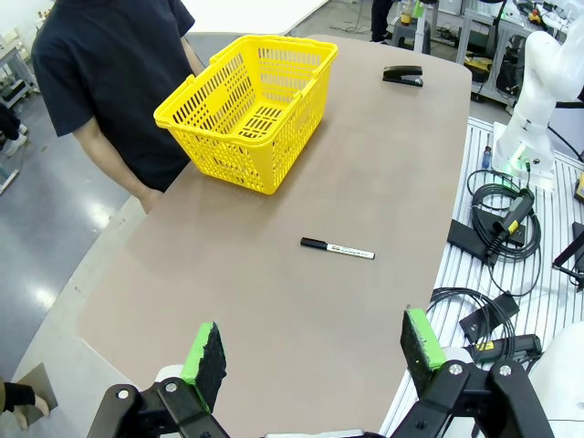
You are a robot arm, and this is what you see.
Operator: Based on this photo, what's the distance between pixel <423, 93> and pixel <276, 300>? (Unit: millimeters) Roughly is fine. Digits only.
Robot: 693
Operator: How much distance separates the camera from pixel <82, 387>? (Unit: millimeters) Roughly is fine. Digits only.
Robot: 1288
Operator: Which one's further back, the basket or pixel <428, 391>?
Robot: basket
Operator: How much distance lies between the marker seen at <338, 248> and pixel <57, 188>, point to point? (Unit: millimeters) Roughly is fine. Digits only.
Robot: 2500
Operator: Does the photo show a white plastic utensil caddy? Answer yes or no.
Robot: no
